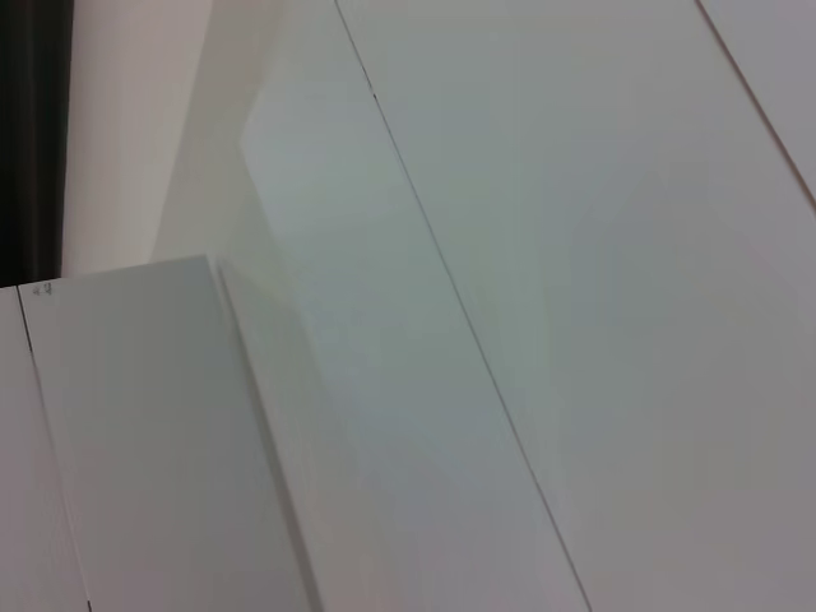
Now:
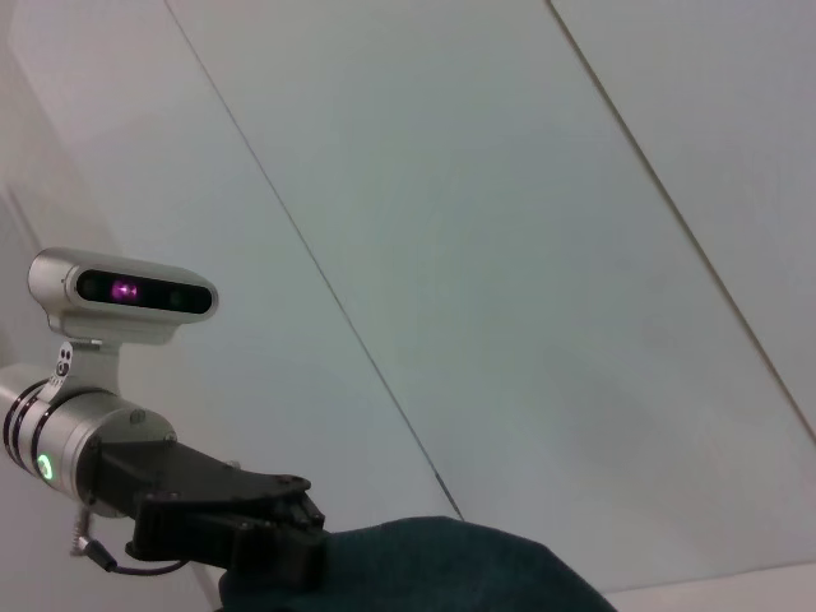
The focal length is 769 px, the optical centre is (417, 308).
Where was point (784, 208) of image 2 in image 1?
out of view
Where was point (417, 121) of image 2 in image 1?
[625, 262]
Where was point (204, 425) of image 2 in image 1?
[359, 522]
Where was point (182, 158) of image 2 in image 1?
[379, 263]
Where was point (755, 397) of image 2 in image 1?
out of view
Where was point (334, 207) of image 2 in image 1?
[523, 333]
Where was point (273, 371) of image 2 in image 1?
[436, 484]
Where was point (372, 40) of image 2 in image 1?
[587, 176]
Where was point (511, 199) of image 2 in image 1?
[725, 358]
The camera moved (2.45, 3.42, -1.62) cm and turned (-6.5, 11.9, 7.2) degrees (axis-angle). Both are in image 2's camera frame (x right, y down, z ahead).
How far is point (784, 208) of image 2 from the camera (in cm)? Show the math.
Same point in image 1: out of view, so can't triangulate
Estimated depth ≈ 45.0 cm
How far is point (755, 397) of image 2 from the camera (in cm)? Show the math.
Same point in image 1: out of view, so can't triangulate
Estimated depth ≈ 50.3 cm
